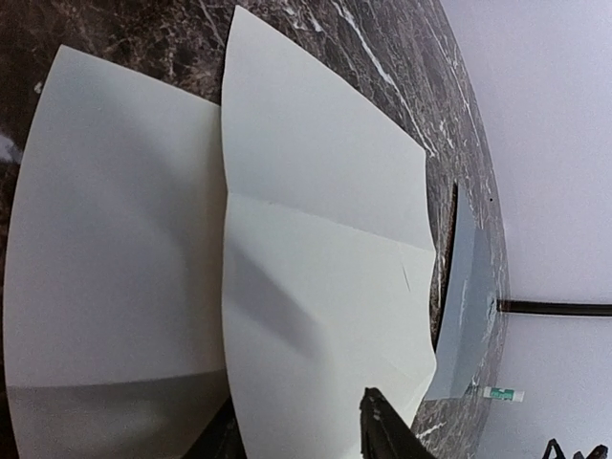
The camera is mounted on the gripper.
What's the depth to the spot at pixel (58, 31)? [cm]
Roughly 6.0 cm
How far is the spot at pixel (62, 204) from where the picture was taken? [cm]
Roughly 6.6 cm
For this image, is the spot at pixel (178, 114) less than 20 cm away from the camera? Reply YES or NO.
YES
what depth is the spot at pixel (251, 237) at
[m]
Roughly 0.110 m
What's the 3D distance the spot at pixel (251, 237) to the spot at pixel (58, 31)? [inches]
Roughly 3.5 in
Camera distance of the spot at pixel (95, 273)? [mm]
Roughly 72 mm
